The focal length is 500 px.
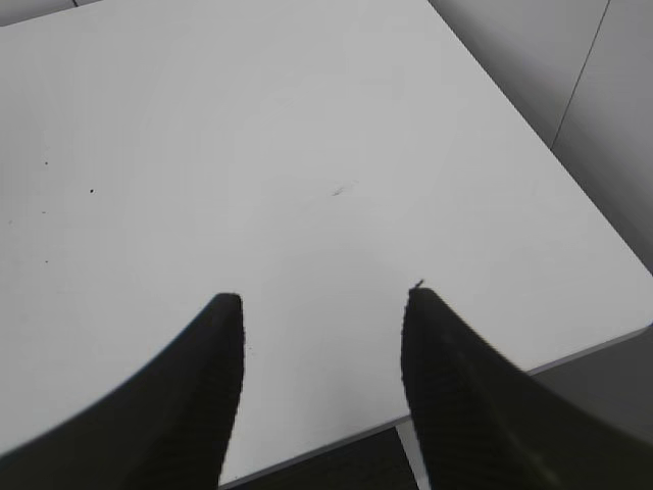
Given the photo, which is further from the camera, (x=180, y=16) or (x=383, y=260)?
(x=180, y=16)

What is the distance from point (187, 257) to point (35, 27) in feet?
1.373

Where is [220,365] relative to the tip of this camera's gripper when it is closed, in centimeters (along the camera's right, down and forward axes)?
(-2.0, 0.2, -2.4)

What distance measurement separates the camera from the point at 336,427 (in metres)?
0.318

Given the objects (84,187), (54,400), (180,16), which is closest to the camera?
(54,400)

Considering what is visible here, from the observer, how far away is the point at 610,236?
1.246ft

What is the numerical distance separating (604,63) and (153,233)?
421mm

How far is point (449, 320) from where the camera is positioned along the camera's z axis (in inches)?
3.96

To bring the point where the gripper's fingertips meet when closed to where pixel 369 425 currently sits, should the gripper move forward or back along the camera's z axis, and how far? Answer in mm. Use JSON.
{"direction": "forward", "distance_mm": 196}

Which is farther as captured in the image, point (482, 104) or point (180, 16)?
point (180, 16)

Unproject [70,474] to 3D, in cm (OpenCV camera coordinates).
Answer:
(-2.9, 2.8, 5.7)

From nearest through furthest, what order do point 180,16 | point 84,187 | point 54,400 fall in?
point 54,400 → point 84,187 → point 180,16

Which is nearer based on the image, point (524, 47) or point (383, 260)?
point (383, 260)

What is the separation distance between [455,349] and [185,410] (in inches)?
1.83

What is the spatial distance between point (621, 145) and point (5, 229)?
0.551 meters

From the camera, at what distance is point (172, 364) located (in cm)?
8.5

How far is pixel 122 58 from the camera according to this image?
0.561 metres

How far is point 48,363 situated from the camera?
359 mm

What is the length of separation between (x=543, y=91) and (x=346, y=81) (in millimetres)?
212

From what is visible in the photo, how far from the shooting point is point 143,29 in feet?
1.938

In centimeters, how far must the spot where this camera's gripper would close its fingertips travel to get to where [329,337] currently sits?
23.7

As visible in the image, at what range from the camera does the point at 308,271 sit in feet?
1.262

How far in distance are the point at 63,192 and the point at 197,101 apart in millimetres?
153

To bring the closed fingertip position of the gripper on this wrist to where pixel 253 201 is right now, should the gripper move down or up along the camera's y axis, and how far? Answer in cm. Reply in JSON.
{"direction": "up", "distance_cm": 4.7}

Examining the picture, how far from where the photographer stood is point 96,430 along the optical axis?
0.067 metres

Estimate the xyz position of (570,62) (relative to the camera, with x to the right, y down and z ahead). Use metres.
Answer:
(0.233, -0.158, 0.487)

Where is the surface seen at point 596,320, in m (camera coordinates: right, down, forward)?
(0.182, 0.063, 0.344)
